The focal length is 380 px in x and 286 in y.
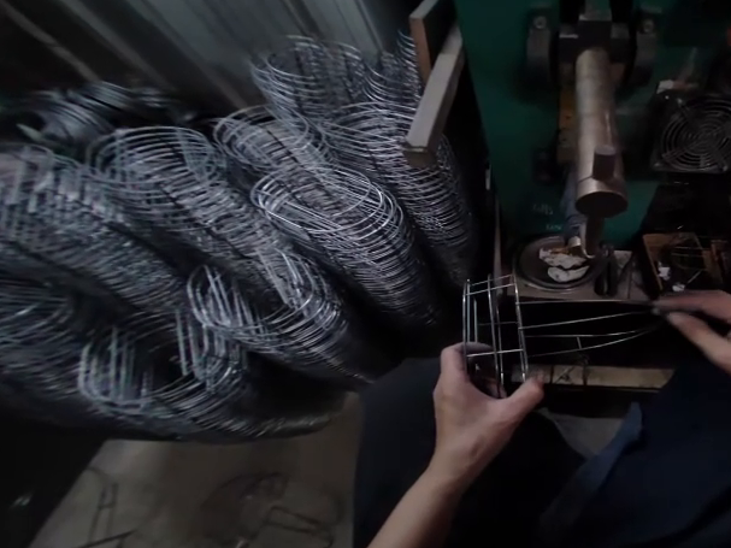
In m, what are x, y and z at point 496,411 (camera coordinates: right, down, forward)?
(0.101, 0.154, 0.319)

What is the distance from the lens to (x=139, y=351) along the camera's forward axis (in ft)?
2.75

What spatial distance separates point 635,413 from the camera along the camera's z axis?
681mm

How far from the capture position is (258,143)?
0.81 m

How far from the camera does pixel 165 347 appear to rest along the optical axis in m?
0.90

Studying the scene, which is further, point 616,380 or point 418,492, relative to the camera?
point 616,380

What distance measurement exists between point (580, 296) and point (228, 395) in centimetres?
67.5

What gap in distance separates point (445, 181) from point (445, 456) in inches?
20.95

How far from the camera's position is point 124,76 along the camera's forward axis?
1584mm

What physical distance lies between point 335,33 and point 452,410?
4.299 ft

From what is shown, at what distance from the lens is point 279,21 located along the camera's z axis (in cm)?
121.4

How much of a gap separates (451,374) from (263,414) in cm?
64.7

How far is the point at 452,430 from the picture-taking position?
32.8 cm

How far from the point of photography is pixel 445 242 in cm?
81.8

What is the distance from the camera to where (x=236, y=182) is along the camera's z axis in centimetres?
73.8

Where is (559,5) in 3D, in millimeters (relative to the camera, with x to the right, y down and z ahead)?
(200, -421, 370)

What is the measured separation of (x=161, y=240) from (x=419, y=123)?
23.66 inches

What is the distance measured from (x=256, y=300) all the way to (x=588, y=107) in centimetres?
69.6

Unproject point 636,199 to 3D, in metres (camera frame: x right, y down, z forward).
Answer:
(0.538, -0.210, 0.659)
